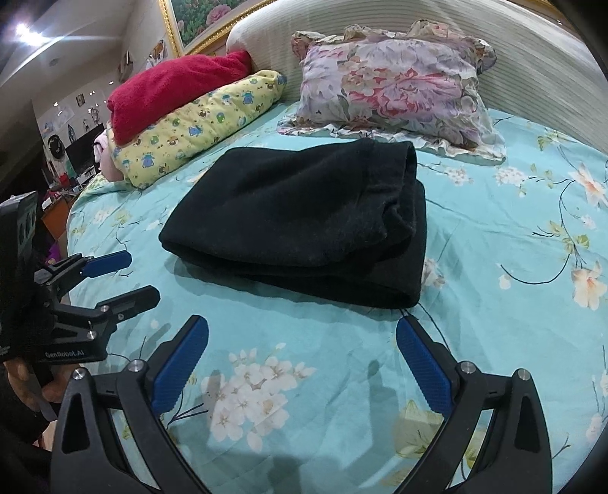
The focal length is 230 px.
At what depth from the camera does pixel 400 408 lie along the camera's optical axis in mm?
110

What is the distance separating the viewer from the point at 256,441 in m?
0.109

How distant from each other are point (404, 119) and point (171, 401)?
0.427 m

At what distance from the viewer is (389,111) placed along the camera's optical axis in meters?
0.317

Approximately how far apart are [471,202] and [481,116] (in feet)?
0.646

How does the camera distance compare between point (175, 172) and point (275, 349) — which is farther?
point (175, 172)

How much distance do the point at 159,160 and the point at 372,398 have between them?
22.70 inches

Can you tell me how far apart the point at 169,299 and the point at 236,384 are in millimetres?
120

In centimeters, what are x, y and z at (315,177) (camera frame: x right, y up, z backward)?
(1.0, 5.6, -17.6)

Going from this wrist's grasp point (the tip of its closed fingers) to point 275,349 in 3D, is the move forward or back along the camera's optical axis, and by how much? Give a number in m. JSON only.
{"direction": "forward", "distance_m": 0.026}

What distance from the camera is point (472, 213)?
19.7 cm

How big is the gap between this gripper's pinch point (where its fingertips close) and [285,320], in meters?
0.047

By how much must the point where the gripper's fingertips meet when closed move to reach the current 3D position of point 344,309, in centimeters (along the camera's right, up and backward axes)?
(3.0, -0.8, -3.9)

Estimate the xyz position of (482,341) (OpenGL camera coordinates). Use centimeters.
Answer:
(12.0, -6.1, -11.2)

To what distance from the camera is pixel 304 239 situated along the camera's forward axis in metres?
0.165

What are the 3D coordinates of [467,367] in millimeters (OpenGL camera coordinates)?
(63, -45, -64)

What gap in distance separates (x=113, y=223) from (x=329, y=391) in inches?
19.68

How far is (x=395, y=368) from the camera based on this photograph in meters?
0.129

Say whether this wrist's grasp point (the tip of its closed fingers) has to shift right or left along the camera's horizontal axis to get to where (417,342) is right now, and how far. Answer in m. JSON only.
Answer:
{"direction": "right", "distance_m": 0.050}

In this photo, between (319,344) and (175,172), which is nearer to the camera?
(319,344)

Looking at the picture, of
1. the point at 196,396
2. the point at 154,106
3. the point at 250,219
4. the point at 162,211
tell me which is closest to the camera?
the point at 196,396

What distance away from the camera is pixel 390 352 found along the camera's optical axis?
13.7cm

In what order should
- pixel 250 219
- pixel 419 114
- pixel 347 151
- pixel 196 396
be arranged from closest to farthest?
pixel 196 396 < pixel 347 151 < pixel 250 219 < pixel 419 114

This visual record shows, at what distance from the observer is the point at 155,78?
39.4 cm

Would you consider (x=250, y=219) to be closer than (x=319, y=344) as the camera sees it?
No

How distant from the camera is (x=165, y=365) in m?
0.070

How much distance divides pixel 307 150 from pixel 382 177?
77 mm
